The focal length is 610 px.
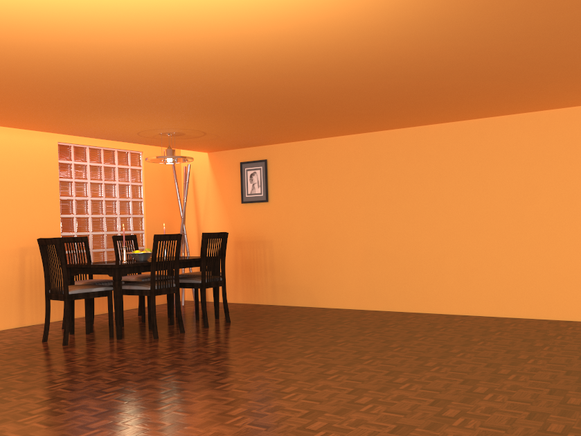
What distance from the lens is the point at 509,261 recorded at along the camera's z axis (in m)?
5.19

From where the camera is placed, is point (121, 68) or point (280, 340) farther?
point (280, 340)

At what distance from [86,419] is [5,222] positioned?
333 cm

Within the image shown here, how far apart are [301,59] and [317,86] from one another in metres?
0.64

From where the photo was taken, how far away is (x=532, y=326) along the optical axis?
4732mm

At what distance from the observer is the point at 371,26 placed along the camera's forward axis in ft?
9.20

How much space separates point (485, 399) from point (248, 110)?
9.08 feet

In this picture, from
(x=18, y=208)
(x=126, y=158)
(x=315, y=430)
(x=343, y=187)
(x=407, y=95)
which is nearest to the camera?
(x=315, y=430)

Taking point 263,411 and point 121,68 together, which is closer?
point 263,411

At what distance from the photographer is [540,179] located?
5.06 metres

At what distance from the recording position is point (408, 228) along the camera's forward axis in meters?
5.71

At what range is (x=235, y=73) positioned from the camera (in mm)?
3552

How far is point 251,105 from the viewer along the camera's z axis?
4488 mm

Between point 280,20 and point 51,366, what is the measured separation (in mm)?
2561

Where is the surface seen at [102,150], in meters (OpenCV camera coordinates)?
(-1.95, -0.69, 6.38)

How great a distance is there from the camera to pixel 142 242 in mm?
6801

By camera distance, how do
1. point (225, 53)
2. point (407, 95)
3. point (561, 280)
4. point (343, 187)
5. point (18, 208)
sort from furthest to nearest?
point (343, 187) → point (18, 208) → point (561, 280) → point (407, 95) → point (225, 53)

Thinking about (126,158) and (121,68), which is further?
(126,158)

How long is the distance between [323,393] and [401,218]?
3.02m

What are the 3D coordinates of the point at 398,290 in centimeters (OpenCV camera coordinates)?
(102, 69, 576)

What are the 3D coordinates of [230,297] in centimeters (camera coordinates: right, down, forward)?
(-68, 89, 691)

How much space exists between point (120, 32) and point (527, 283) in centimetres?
386

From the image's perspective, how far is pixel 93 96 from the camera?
13.3 feet
